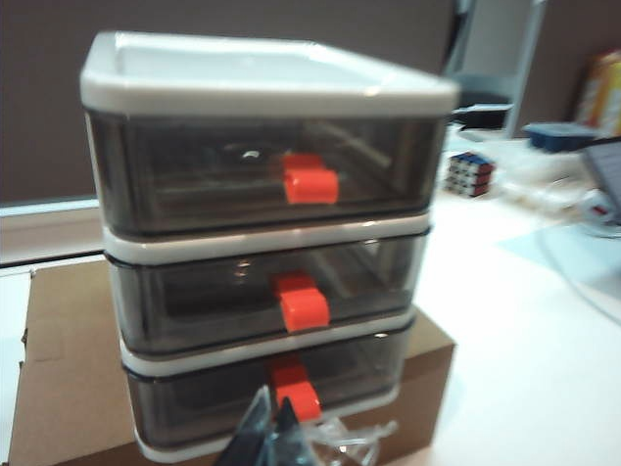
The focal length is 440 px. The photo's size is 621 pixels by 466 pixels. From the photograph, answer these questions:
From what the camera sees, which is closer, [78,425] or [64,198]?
[78,425]

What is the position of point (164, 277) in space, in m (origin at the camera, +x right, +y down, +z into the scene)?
(-0.052, 0.016, 0.158)

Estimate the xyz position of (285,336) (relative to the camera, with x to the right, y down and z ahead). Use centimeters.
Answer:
(-1.0, 4.3, 18.7)

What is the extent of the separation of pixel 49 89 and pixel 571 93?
3.082 feet

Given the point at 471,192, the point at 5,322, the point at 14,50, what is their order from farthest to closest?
1. the point at 471,192
2. the point at 14,50
3. the point at 5,322

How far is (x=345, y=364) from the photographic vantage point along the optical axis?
8.39 inches

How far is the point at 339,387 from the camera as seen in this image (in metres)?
0.214

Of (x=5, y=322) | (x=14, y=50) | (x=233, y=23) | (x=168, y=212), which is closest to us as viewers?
(x=168, y=212)

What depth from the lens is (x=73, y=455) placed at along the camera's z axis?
0.195 metres

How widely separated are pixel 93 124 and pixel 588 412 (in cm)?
39.9

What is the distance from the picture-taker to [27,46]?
48.9 cm

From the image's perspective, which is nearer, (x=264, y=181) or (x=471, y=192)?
(x=264, y=181)

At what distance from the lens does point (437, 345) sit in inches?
10.89

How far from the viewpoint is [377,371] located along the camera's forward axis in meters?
0.221

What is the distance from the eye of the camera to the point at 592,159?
1.708 ft

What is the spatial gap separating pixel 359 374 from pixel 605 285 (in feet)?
1.493

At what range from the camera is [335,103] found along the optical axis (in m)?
0.149

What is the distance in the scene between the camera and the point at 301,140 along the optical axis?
0.153m

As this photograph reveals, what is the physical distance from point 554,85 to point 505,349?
2.291 feet

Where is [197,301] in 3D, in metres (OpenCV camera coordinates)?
(-0.042, 0.026, 0.167)

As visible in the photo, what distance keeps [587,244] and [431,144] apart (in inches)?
22.45

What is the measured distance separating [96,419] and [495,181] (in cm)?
73.2

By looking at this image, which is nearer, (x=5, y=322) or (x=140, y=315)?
(x=140, y=315)
